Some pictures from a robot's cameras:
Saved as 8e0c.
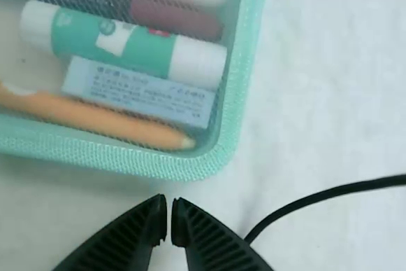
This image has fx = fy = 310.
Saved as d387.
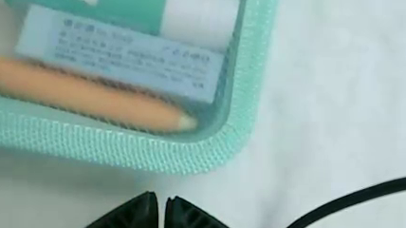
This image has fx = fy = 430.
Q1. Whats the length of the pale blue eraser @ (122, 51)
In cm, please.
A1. Roughly 7.6 centimetres.

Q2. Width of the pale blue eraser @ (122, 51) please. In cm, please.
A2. About 2.1 centimetres.

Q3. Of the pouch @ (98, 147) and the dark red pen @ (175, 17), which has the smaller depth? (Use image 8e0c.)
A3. That's the pouch.

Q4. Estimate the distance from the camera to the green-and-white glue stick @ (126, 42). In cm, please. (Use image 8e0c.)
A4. I'd say 15.9 centimetres.

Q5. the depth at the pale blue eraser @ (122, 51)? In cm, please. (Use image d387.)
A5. The pale blue eraser @ (122, 51) sits about 16.5 centimetres away.

